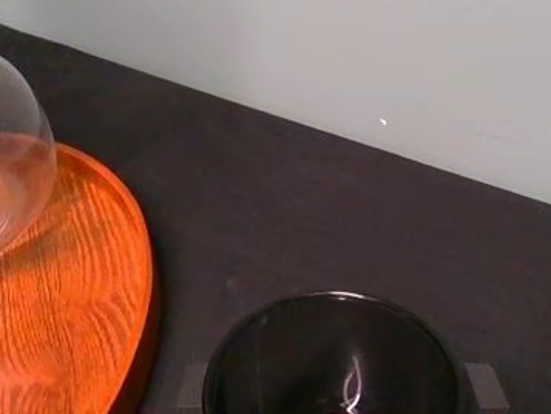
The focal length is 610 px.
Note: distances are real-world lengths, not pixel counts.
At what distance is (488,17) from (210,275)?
19.2 cm

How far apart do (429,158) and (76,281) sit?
214 mm

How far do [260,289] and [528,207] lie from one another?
0.507 feet

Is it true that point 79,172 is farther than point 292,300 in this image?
Yes

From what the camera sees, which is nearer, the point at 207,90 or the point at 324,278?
the point at 324,278

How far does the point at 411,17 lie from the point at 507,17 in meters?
0.055

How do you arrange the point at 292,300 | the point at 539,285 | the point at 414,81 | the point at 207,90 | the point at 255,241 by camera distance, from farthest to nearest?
the point at 207,90
the point at 414,81
the point at 255,241
the point at 539,285
the point at 292,300

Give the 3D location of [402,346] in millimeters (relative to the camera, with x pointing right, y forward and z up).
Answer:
(39, 186, -43)

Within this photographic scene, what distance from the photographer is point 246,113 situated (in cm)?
43.8

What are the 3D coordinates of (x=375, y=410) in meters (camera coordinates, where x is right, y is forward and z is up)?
(0.033, 0.196, -0.066)

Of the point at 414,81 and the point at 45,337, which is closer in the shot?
the point at 45,337

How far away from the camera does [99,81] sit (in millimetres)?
500

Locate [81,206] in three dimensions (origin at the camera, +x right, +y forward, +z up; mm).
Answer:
(-107, 342, 0)

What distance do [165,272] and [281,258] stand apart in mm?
57

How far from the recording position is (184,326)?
270 millimetres

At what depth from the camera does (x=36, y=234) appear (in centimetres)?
32.4

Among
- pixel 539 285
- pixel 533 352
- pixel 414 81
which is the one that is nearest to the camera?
pixel 533 352

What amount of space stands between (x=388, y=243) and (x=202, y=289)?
9.5 centimetres

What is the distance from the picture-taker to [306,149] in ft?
1.278

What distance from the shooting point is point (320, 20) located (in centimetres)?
37.3

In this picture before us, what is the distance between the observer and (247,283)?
0.289 meters

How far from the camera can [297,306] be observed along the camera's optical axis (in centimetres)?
19.0

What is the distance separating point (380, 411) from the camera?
19.6 centimetres
